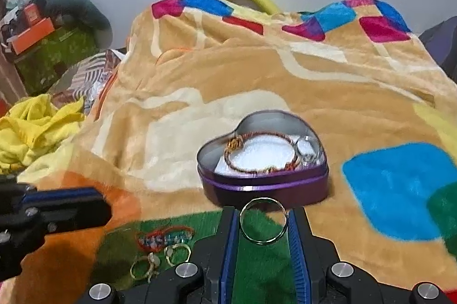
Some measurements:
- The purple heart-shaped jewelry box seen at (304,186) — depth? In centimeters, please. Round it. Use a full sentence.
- Seen from the camera, the purple heart-shaped jewelry box seen at (304,186) lies at a depth of 19 centimeters.
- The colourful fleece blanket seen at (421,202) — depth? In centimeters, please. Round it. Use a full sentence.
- Seen from the camera, the colourful fleece blanket seen at (421,202) lies at a depth of 18 centimeters.
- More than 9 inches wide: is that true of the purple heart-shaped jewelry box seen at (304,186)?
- No.
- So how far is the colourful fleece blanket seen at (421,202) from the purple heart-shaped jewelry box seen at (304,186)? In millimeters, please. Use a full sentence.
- The Euclidean distance from the colourful fleece blanket seen at (421,202) to the purple heart-shaped jewelry box seen at (304,186) measures 91 millimeters.
